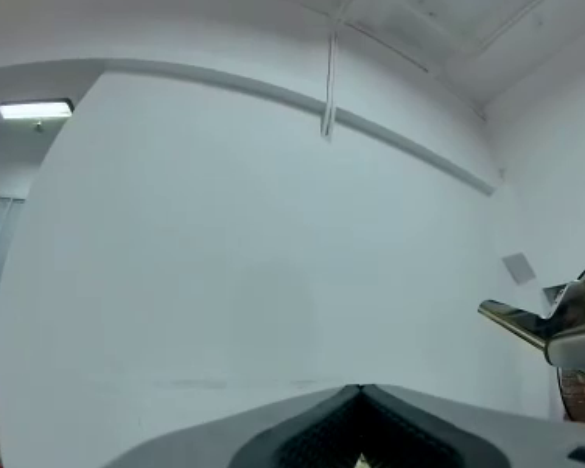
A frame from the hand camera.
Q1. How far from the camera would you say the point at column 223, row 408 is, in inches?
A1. 21.6 inches.

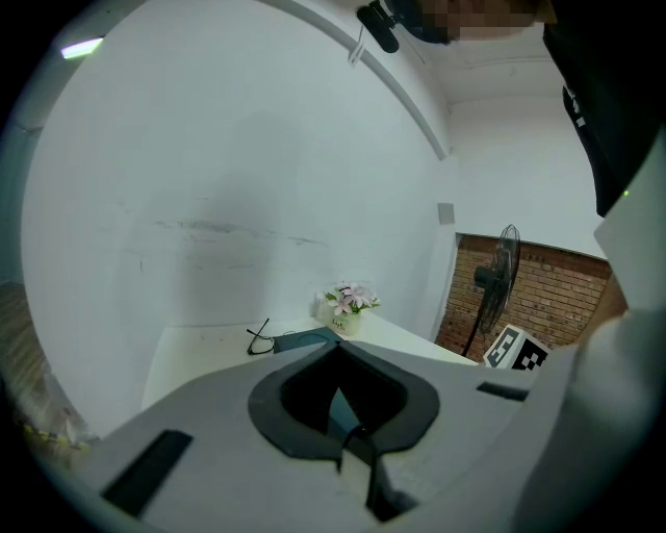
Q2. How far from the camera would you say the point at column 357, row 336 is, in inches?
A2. 20.6 inches.

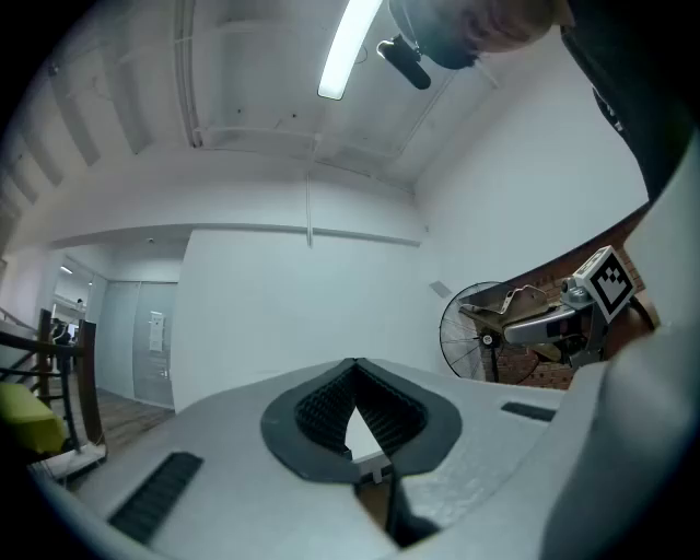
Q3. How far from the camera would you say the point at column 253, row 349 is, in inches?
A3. 37.5 inches.

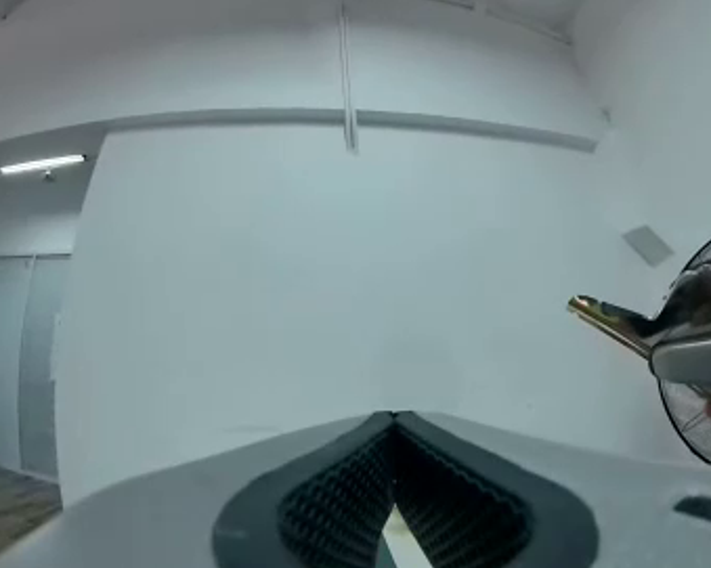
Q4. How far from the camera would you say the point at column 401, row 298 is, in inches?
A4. 39.9 inches.

